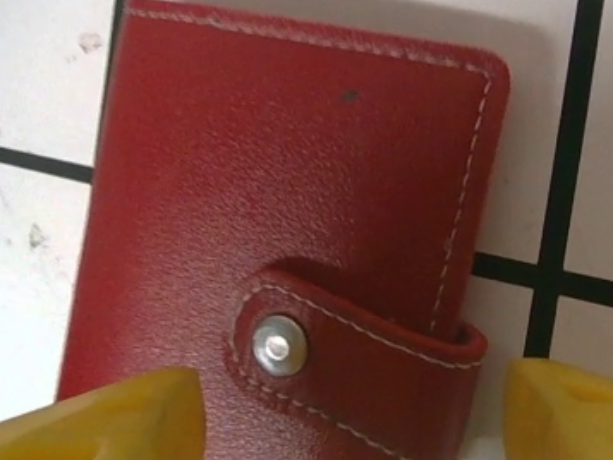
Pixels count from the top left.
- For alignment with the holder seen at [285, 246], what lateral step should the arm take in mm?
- That's 10 mm left.
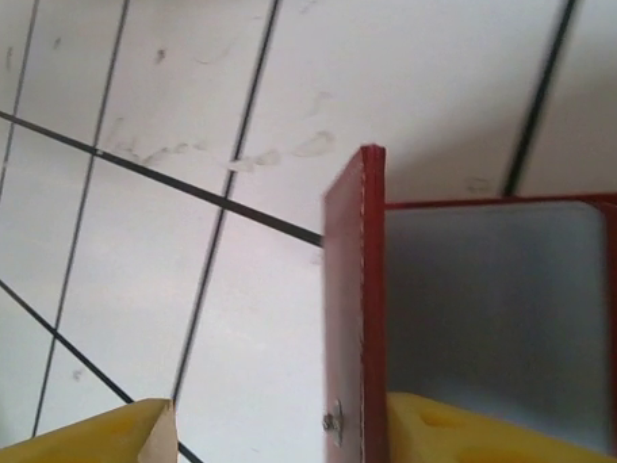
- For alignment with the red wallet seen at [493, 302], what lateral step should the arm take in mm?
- That's 58 mm right.
